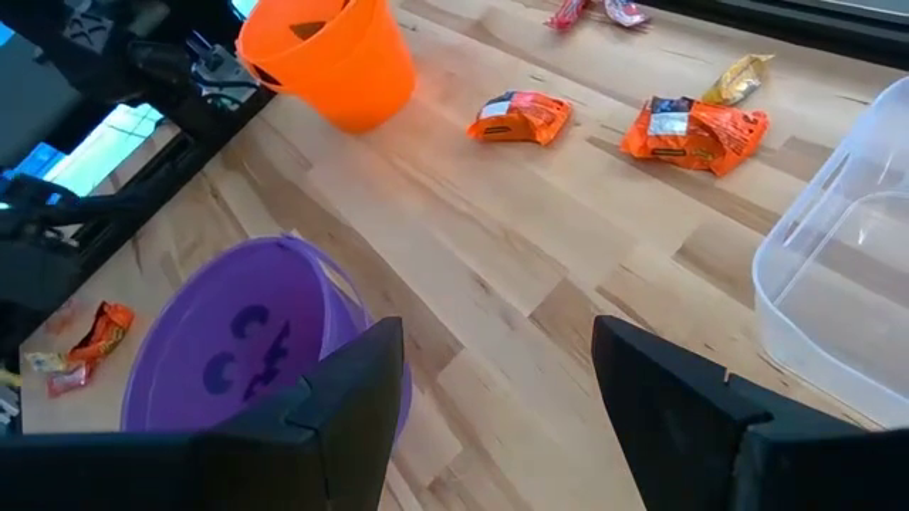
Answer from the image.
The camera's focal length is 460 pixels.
1. Robot self-check: advance 40 centimetres in gripper direction; still short of the yellow wrapper at column 736, row 84? Write 1 for yes and 0 for no.
0
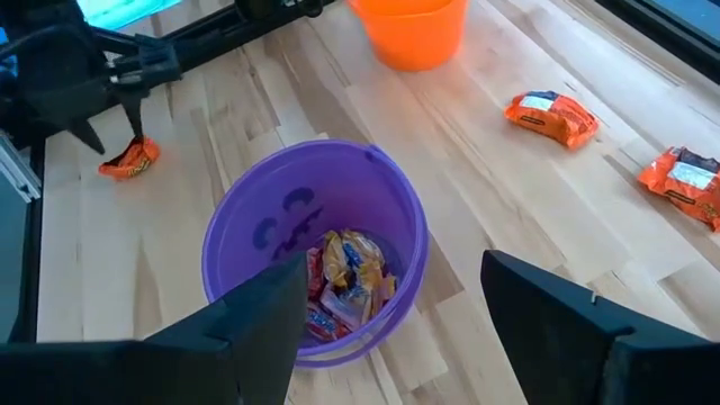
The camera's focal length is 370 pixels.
2. Robot self-check: advance 13 centimetres in gripper direction; still short of the orange-wrapped candy at column 543, row 111? Write 1 for yes and 0 for no.
1
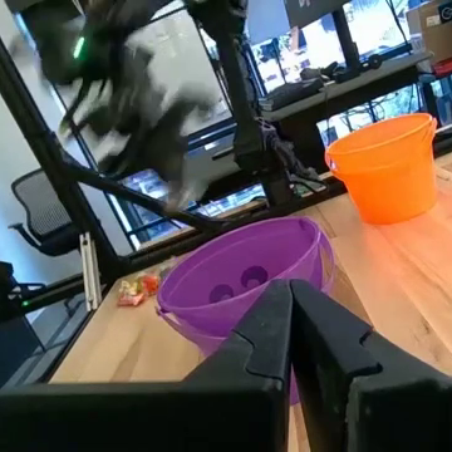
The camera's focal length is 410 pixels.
3. Robot self-check: advance 40 centimetres in gripper direction; still short of the purple bucket at column 214, row 286? Write 1 for yes and 0 for no.
0
